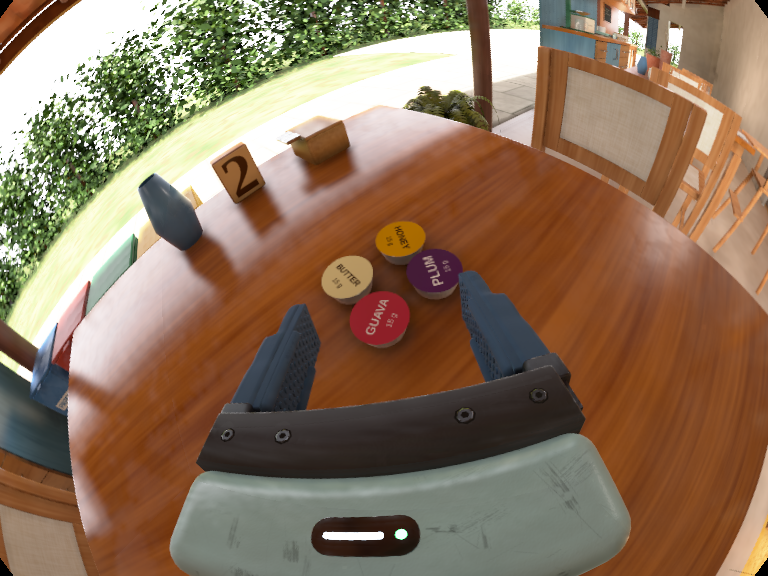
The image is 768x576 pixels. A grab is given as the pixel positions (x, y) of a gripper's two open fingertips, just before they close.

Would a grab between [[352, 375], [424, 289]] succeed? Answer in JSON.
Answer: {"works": false, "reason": "blocked"}

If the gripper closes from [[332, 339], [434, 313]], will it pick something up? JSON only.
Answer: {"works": true}

